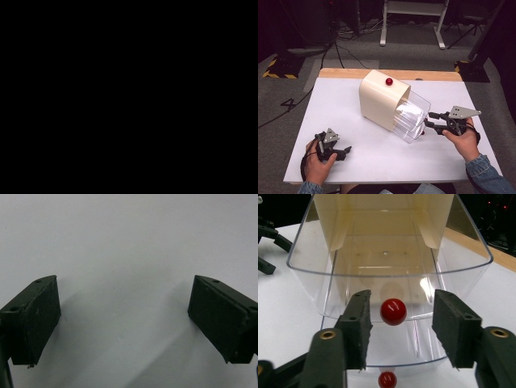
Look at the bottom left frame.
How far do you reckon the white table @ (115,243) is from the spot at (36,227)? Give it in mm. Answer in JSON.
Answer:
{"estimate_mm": 71}
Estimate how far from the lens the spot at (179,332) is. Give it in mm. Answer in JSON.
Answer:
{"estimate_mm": 128}
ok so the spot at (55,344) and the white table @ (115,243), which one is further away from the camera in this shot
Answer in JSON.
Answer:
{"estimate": "white table @ (115,243)"}
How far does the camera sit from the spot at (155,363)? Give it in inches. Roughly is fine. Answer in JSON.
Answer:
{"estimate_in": 5}
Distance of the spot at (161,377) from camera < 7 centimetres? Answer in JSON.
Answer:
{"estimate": false}
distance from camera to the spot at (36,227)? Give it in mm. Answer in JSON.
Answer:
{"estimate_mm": 147}
